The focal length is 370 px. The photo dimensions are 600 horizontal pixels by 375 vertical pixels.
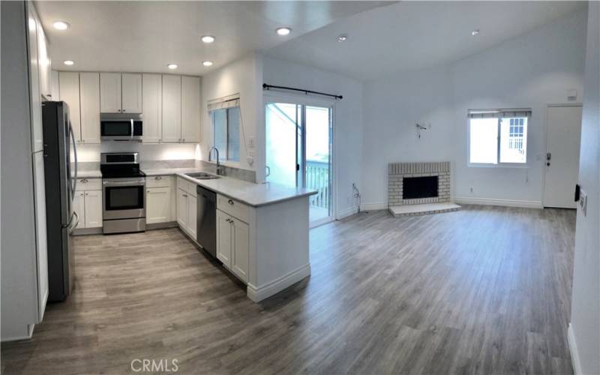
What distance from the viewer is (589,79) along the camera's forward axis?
90.4 inches

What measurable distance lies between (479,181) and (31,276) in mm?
7839

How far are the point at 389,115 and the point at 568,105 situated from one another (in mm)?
3383

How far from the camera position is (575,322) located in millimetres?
2342

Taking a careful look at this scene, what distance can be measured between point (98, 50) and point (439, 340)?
15.1ft

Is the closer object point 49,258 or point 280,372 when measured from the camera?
point 280,372

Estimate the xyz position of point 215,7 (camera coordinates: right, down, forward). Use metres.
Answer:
(-0.68, -1.46, 3.00)

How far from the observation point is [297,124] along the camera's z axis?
565cm

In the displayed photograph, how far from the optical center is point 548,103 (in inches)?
285

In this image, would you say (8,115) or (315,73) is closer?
(8,115)

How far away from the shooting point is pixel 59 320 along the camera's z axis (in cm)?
285

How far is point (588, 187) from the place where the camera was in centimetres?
211

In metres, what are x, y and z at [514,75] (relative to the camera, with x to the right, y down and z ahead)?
(4.30, -2.25, 7.43)

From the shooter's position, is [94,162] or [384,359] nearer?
[384,359]

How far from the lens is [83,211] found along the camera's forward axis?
5297 millimetres

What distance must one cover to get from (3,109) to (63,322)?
159 cm

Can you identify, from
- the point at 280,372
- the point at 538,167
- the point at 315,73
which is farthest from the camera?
the point at 538,167

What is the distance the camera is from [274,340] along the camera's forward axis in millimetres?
2562

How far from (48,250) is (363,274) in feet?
9.53

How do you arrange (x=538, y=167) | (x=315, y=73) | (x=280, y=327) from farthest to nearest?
1. (x=538, y=167)
2. (x=315, y=73)
3. (x=280, y=327)

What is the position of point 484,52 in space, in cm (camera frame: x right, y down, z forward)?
(377, -277, 758)

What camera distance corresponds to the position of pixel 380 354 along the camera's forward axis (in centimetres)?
240

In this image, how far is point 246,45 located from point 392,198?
457cm
